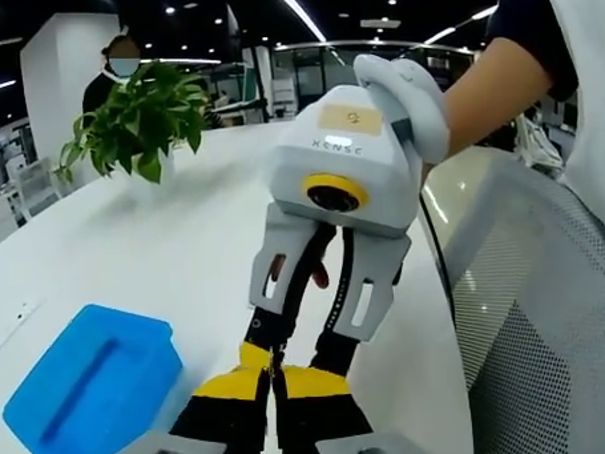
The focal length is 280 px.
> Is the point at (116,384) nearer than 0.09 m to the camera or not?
no
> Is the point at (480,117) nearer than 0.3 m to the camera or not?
yes
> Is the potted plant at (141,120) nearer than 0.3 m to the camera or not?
no
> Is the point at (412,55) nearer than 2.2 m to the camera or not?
no
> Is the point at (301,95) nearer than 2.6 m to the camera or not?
no
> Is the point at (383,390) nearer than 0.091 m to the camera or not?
no
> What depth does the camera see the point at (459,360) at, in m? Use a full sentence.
Along the camera's viewing axis, the point at (459,360) is 0.213 m out.
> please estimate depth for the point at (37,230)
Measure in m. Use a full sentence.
The point at (37,230) appears at a camera distance of 0.565 m.
